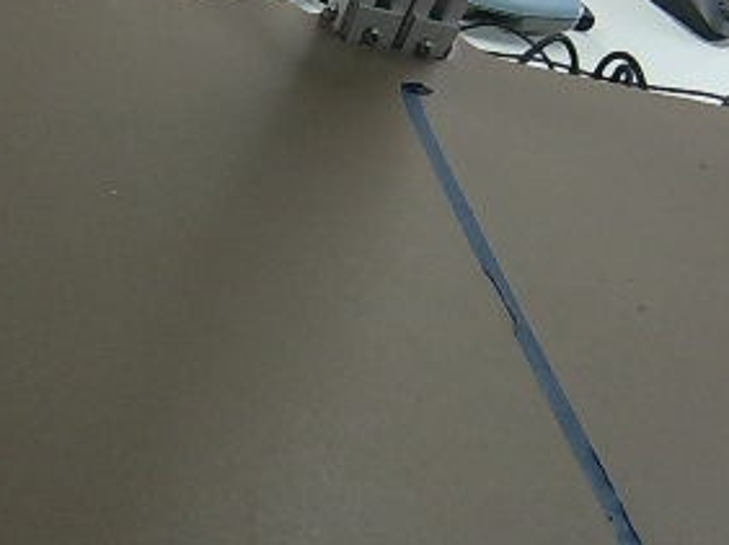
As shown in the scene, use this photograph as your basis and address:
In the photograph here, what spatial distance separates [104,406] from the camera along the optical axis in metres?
0.385

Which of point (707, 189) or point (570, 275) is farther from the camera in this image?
point (707, 189)

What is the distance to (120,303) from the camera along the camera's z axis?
1.395 ft

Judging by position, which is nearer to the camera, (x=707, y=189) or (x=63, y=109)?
(x=63, y=109)

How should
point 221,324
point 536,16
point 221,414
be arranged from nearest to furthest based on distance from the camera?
point 221,414
point 221,324
point 536,16

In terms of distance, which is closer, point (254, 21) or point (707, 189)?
point (254, 21)

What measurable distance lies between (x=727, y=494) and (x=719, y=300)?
0.138 meters

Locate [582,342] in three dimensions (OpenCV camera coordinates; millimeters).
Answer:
(92, 29, 518)

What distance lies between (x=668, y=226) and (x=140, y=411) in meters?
0.340

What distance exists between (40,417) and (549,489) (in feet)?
0.603

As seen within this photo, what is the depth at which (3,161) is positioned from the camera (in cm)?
46.2

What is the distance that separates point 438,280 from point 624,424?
3.74 inches

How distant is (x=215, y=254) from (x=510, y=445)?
134 mm

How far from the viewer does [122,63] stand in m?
0.550

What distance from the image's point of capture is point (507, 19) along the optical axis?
3.294ft

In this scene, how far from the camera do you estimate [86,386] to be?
38.9cm

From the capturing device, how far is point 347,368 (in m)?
0.447

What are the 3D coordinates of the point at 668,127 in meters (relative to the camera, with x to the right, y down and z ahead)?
(0.178, -0.085, 0.726)

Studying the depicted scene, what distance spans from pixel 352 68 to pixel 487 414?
0.795ft

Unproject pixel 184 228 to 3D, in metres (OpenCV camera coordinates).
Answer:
(-0.071, -0.017, 0.473)

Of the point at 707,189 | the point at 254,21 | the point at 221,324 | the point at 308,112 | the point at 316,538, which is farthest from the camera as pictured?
the point at 707,189

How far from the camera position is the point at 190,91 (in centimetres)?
55.3

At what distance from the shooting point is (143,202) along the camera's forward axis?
0.476m
